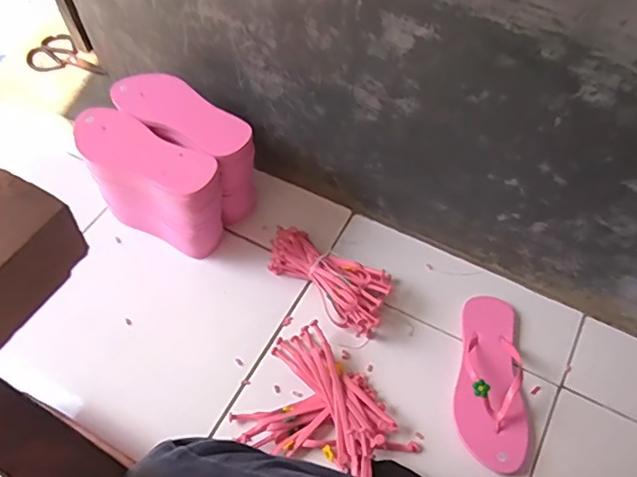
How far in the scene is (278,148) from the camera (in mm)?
900

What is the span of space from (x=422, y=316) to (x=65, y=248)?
2.073 feet

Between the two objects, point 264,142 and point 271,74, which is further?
point 264,142

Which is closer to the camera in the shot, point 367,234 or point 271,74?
point 271,74

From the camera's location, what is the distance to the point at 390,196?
2.788 feet

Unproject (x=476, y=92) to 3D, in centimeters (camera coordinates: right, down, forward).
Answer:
(18.5, -17.1, 62.2)

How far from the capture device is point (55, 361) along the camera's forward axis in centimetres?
75.5

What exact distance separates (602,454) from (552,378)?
11.1 centimetres

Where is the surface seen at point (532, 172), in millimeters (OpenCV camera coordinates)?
(266, -83, 663)

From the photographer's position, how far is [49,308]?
0.808m

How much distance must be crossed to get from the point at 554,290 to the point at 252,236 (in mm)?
486

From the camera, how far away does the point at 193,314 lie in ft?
2.724

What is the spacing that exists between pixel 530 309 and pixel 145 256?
618 millimetres

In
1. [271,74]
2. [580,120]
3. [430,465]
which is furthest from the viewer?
[271,74]

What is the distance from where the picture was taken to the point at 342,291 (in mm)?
780

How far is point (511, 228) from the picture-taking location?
2.489ft

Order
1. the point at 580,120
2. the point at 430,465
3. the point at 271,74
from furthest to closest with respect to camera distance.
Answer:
the point at 271,74
the point at 430,465
the point at 580,120

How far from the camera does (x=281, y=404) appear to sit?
29.53 inches

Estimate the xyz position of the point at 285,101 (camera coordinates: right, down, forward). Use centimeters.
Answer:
(-5.0, -20.6, 80.4)

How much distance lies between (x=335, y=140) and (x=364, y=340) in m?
0.308

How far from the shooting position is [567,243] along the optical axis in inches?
28.63

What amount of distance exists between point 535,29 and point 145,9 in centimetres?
57.1

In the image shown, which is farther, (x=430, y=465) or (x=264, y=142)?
(x=264, y=142)
